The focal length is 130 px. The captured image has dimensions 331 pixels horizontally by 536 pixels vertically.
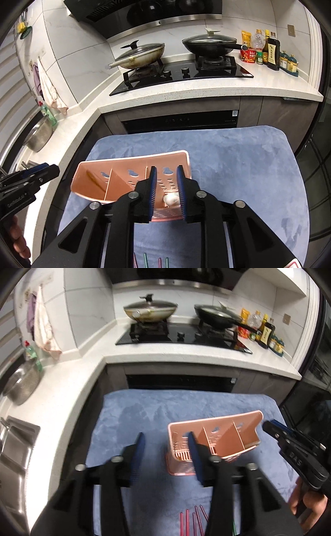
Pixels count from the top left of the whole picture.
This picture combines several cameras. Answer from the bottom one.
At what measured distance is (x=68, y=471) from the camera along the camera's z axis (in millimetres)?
253

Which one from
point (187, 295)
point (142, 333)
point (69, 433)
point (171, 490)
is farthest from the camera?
point (187, 295)

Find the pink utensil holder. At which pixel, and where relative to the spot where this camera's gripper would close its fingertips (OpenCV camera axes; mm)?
[227, 433], offset (124, 28, 97)

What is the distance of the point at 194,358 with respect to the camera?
518 mm

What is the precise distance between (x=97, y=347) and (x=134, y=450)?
2.159 feet

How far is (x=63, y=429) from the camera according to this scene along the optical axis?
252mm

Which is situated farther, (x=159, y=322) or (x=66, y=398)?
(x=159, y=322)

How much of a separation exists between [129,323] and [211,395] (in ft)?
2.898

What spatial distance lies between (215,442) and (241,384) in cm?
54.2

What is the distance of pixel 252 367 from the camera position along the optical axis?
53.2 cm

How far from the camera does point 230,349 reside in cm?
57.8

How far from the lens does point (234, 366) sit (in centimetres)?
55.3

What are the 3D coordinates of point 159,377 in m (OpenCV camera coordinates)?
(-0.030, -0.118, 0.615)

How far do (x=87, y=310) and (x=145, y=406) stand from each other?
0.614 metres

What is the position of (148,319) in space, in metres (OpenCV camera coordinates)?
(-0.093, -0.441, 0.579)

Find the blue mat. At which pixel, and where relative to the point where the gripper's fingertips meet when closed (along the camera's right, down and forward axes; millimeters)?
[145, 412], offset (-60, -3, 240)

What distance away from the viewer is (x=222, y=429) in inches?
8.77

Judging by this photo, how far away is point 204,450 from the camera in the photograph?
9.2 centimetres

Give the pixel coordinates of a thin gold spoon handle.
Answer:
(175, 445)

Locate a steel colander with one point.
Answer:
(23, 383)

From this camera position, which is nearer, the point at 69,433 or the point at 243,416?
the point at 243,416

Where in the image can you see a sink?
(14, 453)
